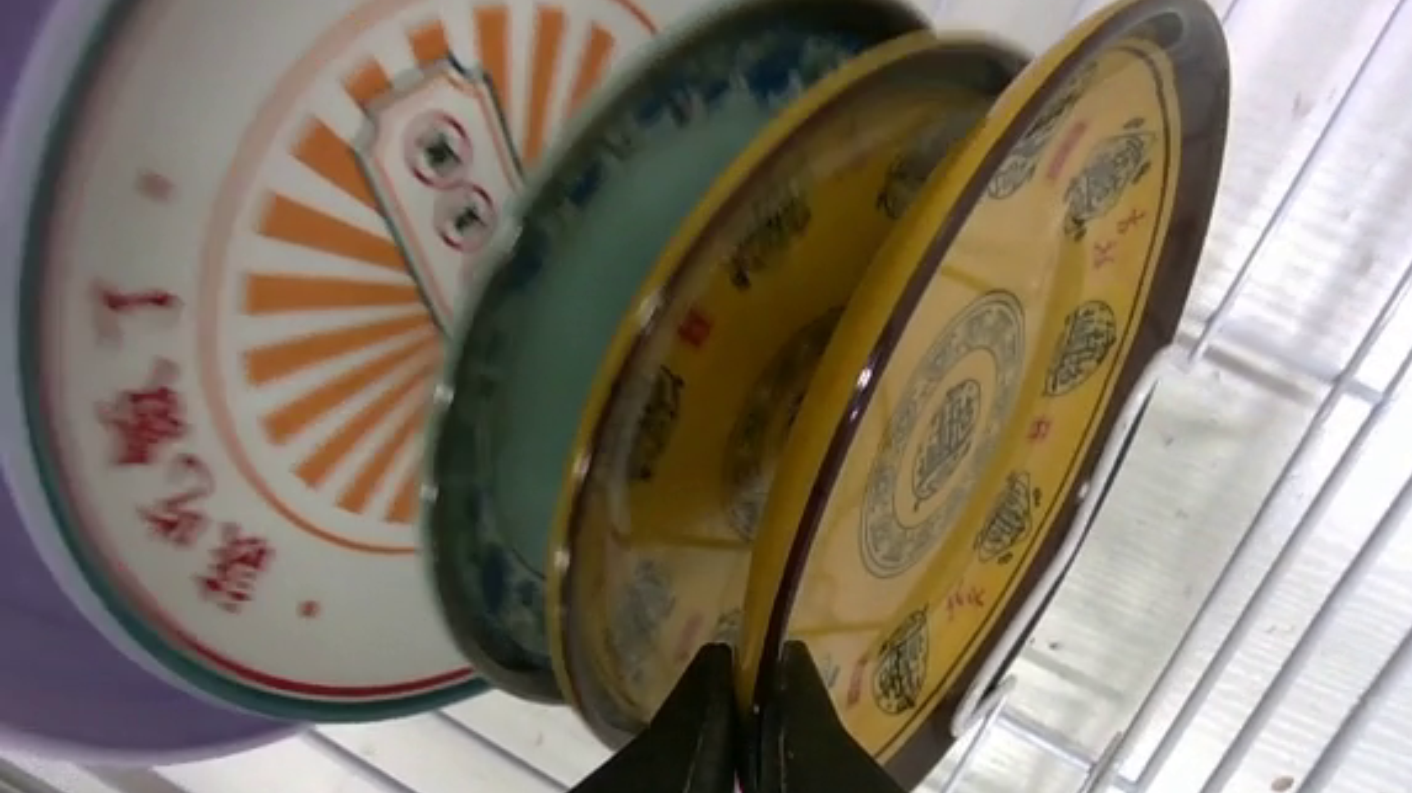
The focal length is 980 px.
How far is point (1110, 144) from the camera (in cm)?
15.7
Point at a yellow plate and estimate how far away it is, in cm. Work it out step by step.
Location: (708, 365)
Endpoints: (568, 694), (902, 38)
Span in pixels = sqrt((902 - 568)^2 + (694 - 38)^2) = 736 px
Actual span ≈ 11.1 cm
Depth = focal length * actual span / span in pixels = 980 * 11.1 / 736 = 14.8 cm
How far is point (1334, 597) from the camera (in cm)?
25.0
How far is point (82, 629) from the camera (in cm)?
13.9
